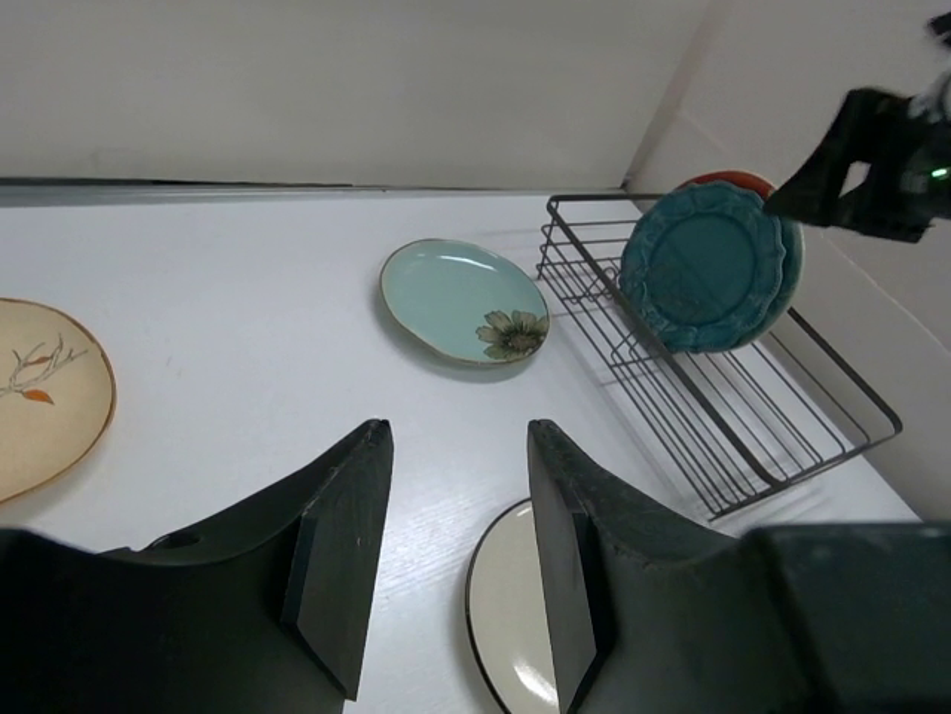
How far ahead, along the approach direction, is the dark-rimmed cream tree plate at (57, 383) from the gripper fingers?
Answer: 18.8 cm
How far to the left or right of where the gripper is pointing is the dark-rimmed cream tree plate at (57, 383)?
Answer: Left by 32.0 cm
